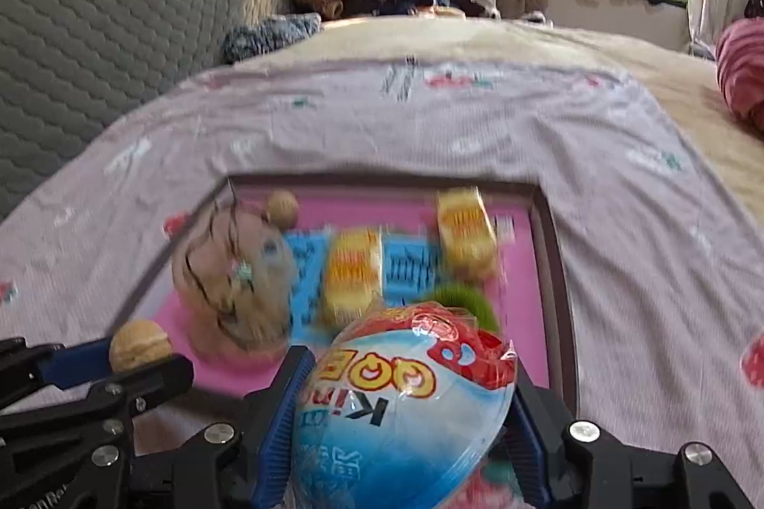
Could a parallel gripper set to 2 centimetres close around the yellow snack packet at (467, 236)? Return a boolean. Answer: False
